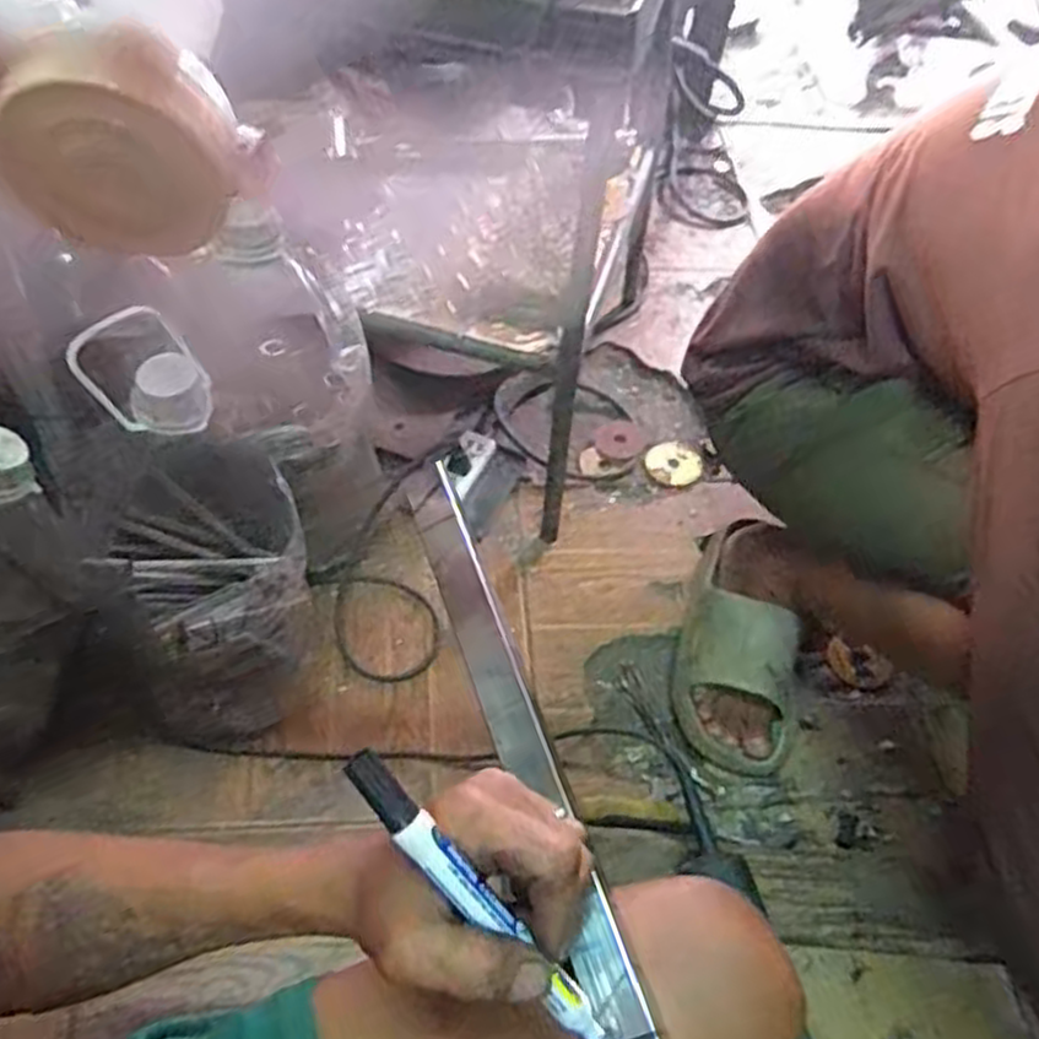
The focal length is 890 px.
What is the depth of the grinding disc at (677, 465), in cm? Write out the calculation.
Edges: (642, 464), (704, 464)
Actual size ≈ 7.6 cm
Size in the image = 704 − 642 = 62 px
Distance from the camera = focal length × actual size / size in the image = 890 × 7.6 / 62 = 109.1 cm
